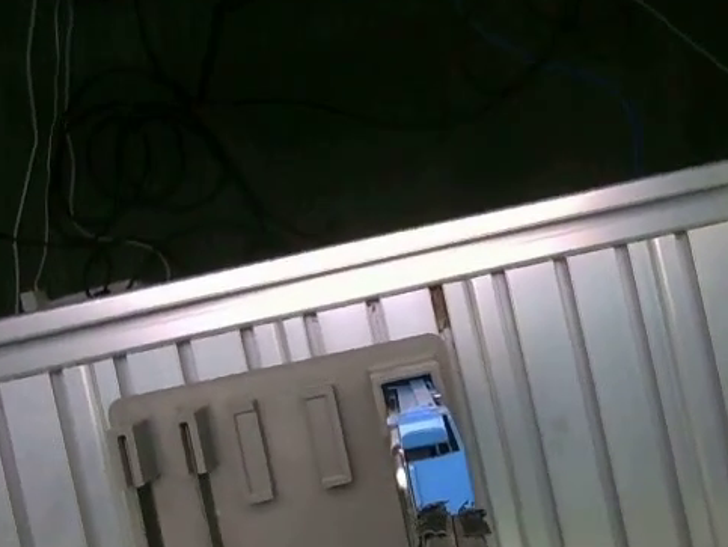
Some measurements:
Q1. For this image, is pixel x=498, y=196 less than 7 ft away from the camera?
A1. yes

Q2. From where the camera sits, does pixel x=553, y=139 lie nearer than pixel x=156, y=309?
A2. no

Q3. I'm checking: pixel x=24, y=449 further than 0.5 ft from the camera?
A3. yes

Q4. Tell me how far into the scene pixel x=247, y=20 sits, measured from the camera.
A4. 4 ft

Q5. I need to know: is pixel x=468, y=77 over 2 ft from the camera?
A5. yes

